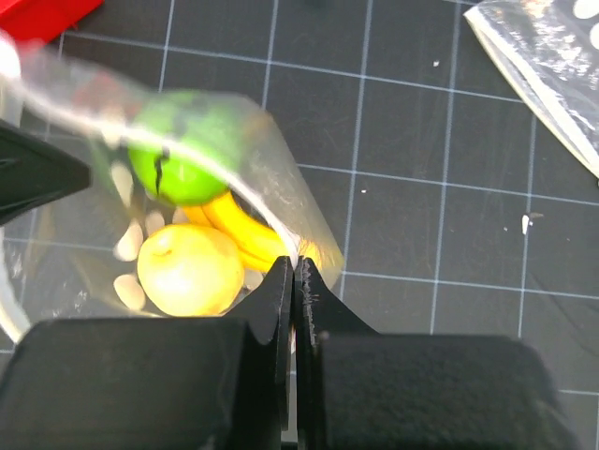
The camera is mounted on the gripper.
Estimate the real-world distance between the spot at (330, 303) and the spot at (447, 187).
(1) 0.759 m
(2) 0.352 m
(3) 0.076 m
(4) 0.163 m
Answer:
2
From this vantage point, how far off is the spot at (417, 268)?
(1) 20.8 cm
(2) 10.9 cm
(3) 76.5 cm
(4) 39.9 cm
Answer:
4
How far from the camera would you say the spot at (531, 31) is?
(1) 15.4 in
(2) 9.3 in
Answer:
1
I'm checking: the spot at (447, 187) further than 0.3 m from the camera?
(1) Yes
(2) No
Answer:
1
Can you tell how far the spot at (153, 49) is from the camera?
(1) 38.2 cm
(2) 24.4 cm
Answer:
1
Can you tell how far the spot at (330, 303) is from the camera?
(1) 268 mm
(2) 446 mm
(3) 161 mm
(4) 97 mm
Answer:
4
